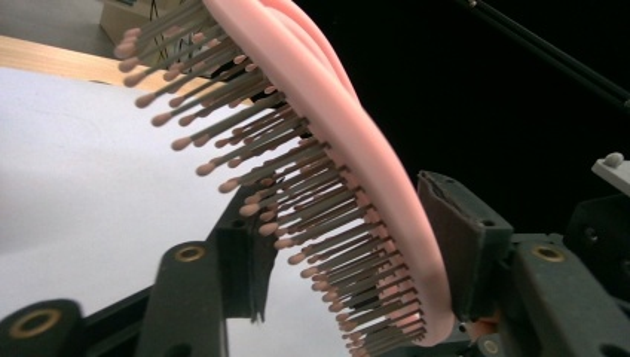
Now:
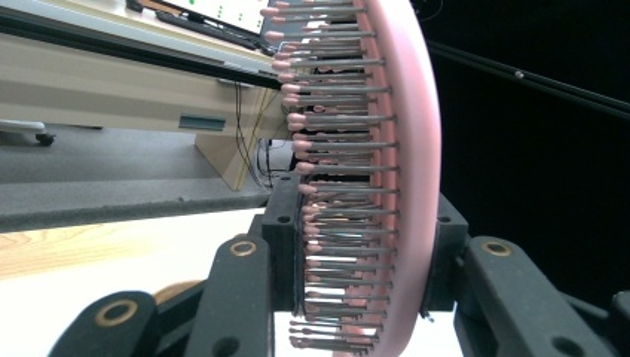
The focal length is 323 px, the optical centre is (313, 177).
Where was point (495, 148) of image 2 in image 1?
[430, 80]
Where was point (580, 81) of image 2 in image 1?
[525, 19]
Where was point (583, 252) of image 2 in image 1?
[482, 191]
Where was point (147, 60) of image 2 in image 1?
out of view
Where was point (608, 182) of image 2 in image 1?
[521, 127]
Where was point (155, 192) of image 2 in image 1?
hidden
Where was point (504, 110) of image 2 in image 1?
[448, 41]
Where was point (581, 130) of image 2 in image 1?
[513, 72]
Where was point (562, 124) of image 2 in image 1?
[497, 63]
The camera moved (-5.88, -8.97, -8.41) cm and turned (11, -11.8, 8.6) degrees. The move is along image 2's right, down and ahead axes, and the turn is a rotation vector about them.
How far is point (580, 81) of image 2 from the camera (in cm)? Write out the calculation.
In image 1: (525, 19)
Lens distortion: small
With the camera's turn undone = (525, 19) rotated by (-11, 11.8, -8.6) degrees = (585, 35)
Shift in y = 35 - 81 = -46 px
Pixels from centre = 35 - 177 = -142 px
Depth = (focal length * move down - pixels from centre * move ahead) / shift = (323 * (-8.97) - (-142) * (-8.41)) / (-46) = (-2897.31 - 1194.22) / (-46) = -4091.53 / (-46) = 88.9 cm
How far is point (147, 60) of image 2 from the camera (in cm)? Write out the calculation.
In image 1: out of view, so can't triangulate
Depth by eye ~ 92.7 cm
